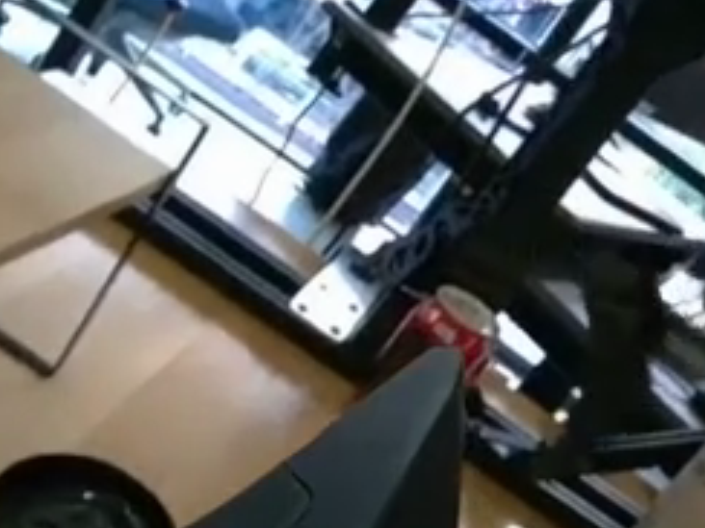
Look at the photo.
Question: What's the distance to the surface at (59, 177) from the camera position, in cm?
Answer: 43.9 cm

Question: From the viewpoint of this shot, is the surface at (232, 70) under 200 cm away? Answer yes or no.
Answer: no

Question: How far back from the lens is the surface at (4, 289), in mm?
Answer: 608 mm

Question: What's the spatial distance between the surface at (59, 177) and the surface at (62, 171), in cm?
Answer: 0.7 cm

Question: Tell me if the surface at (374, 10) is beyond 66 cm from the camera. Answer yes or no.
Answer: yes

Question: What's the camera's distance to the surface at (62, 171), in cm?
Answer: 44.6 cm

